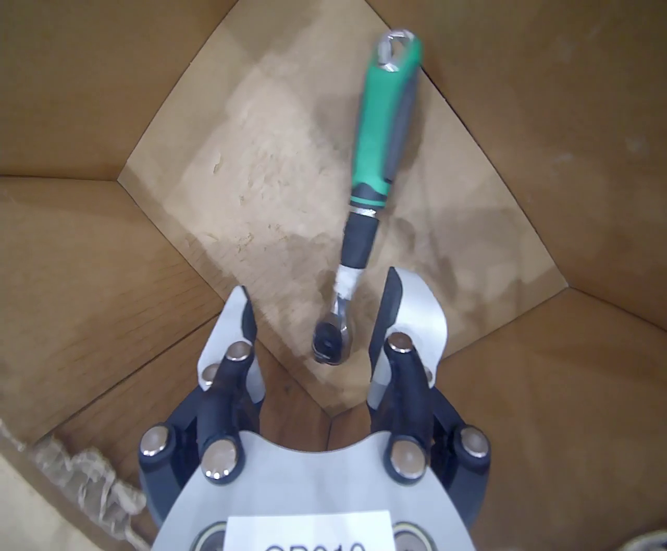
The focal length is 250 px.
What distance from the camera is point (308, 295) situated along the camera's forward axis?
204 millimetres

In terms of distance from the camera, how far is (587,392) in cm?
11.0

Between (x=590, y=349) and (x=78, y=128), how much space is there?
322 mm

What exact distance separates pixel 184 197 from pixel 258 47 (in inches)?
4.66

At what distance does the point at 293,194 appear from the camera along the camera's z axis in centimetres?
18.0

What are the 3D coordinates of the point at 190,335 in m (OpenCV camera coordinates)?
(-0.103, 0.042, 0.185)

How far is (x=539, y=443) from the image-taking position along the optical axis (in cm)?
10.9

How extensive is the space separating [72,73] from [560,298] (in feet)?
1.05

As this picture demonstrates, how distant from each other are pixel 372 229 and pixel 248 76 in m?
0.13

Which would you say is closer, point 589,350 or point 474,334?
point 589,350

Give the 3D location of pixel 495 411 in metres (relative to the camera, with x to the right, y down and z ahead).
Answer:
(0.091, 0.073, 0.138)

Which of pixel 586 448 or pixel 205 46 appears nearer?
pixel 586 448

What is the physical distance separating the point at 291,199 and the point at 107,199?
145 millimetres

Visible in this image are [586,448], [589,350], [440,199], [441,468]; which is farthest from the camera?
[440,199]

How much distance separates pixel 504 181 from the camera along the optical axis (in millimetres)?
154

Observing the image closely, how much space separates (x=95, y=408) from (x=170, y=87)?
20.3 cm

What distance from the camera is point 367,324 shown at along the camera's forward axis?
204mm

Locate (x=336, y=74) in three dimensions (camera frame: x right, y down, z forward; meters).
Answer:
(0.003, -0.128, 0.152)

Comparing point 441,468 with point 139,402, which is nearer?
point 441,468

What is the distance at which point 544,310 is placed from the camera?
169 millimetres

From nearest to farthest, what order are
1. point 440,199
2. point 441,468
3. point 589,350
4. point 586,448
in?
point 441,468 < point 586,448 < point 589,350 < point 440,199

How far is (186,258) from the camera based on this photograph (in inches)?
8.33

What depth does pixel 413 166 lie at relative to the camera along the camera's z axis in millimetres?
161
